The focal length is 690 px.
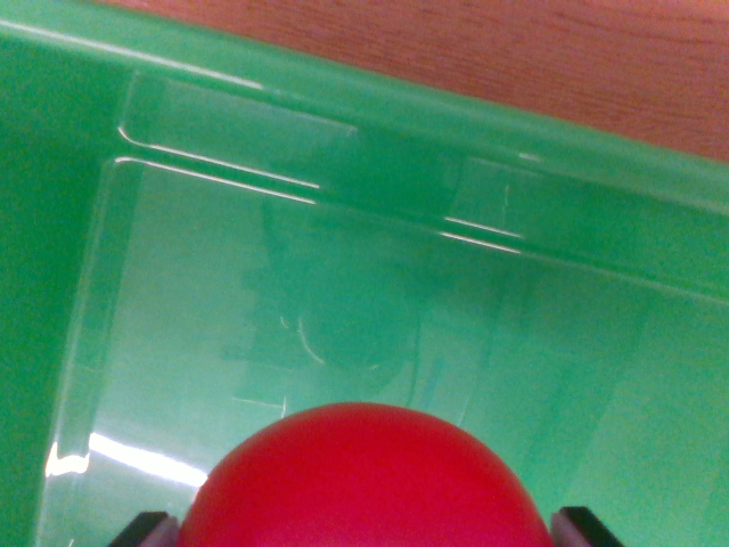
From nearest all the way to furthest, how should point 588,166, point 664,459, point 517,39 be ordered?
point 588,166
point 517,39
point 664,459

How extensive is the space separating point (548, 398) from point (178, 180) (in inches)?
7.08

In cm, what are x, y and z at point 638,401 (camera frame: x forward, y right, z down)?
(30.1, 11.6, 5.2)

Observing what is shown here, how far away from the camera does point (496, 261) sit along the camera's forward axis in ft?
0.955

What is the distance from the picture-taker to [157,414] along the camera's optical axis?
29.5cm

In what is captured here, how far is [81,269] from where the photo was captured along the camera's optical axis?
11.17 inches

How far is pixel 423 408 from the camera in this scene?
11.78 inches

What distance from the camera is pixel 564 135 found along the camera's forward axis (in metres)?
0.155

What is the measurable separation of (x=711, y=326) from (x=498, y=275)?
0.307 feet

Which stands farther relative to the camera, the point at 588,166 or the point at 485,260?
the point at 485,260

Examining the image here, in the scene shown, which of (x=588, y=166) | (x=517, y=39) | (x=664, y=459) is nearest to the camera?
(x=588, y=166)

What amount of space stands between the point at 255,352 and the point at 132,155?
94mm

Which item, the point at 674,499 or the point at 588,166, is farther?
the point at 674,499

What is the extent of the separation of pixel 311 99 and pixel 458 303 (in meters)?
0.155

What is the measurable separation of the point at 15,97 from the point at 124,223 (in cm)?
8.5

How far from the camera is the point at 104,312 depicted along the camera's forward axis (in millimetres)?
288

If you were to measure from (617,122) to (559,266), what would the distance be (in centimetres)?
6.2

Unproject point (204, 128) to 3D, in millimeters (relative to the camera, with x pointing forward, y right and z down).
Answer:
(280, -66, -61)

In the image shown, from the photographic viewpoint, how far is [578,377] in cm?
29.9

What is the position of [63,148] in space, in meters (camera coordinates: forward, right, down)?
(0.251, -0.109, -0.048)

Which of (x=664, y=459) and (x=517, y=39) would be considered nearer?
(x=517, y=39)

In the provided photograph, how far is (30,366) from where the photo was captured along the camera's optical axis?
268 millimetres

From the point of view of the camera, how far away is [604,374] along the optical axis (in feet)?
0.982
